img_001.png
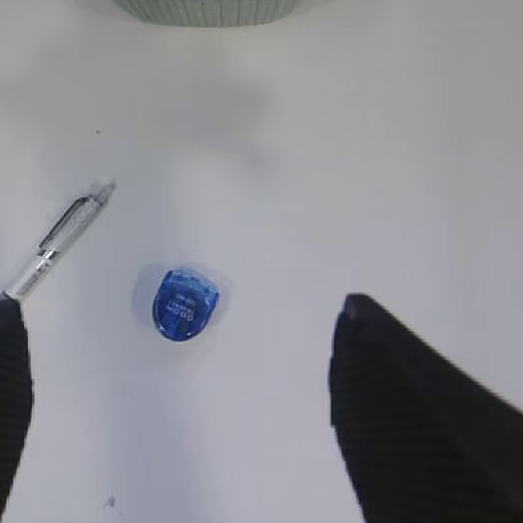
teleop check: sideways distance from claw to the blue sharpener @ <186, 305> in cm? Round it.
1 right
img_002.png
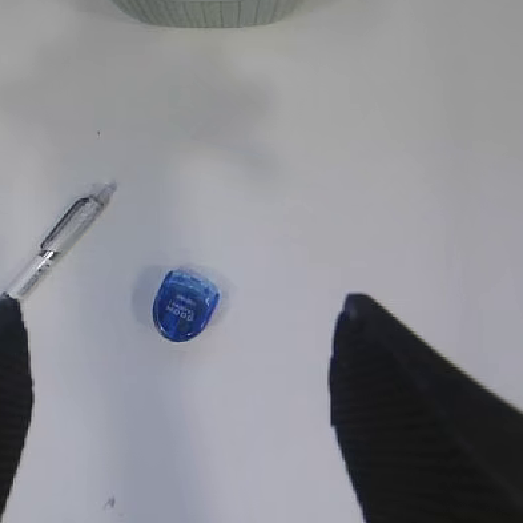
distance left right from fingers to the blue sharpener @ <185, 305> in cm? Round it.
1 right
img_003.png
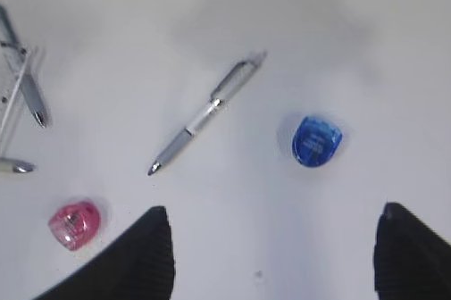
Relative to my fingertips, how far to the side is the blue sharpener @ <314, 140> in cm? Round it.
4 right
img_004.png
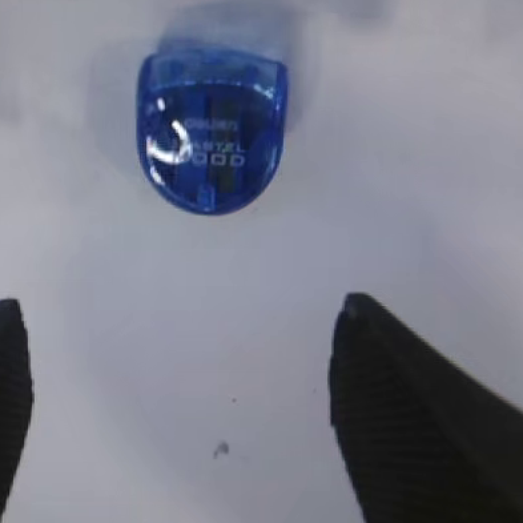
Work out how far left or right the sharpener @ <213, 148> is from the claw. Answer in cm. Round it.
1 right
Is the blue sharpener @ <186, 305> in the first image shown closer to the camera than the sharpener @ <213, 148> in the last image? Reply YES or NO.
NO.
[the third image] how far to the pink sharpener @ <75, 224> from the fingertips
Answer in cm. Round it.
33
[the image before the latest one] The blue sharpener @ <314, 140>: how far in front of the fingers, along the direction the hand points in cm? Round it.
22
